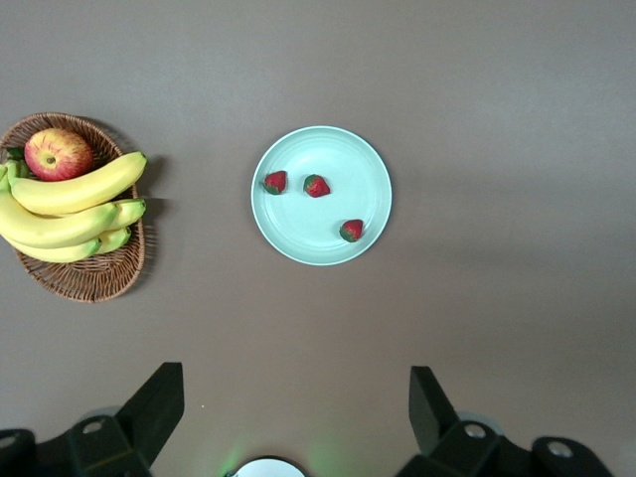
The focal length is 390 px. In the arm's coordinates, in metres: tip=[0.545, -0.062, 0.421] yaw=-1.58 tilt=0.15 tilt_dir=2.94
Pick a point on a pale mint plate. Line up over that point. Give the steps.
Pale mint plate: pixel (301, 224)
Where the gripper would land: (322, 217)
Error right in the picture ≈ -0.031 m
Error up in the picture ≈ -0.010 m
Picture right, in the arm's axes = (cos(yaw), sin(yaw)) = (cos(-1.58), sin(-1.58)) = (-0.009, -1.000)
Picture up, in the arm's axes = (-sin(yaw), cos(yaw)) = (1.000, -0.009)
Move = error right × picture right + error up × picture up = -0.031 × (-0.009, -1.000) + (-0.010) × (1.000, -0.009) = (-0.010, 0.031) m
New position = tip + move = (0.545, -0.062) + (-0.010, 0.031) = (0.535, -0.031) m
Distance to move = √((-0.010)² + 0.031²) = 0.033 m
Lined up to begin with (within 0.02 m)? 0.033 ≥ 0.02, so no
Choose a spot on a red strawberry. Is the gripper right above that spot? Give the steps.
Red strawberry: pixel (316, 188)
Where the gripper would land: (322, 217)
Error right in the picture ≈ -0.006 m
Error up in the picture ≈ 0.046 m
Picture right, in the arm's axes = (cos(yaw), sin(yaw)) = (cos(-1.58), sin(-1.58)) = (-0.009, -1.000)
Picture up, in the arm's axes = (-sin(yaw), cos(yaw)) = (1.000, -0.009)
Move = error right × picture right + error up × picture up = -0.006 × (-0.009, -1.000) + 0.046 × (1.000, -0.009) = (0.046, 0.006) m
New position = tip + move = (0.545, -0.062) + (0.046, 0.006) = (0.591, -0.056) m
Distance to move = √(0.046² + 0.006²) = 0.046 m
Lined up (within 0.02 m)? 0.046 ≥ 0.02, so no
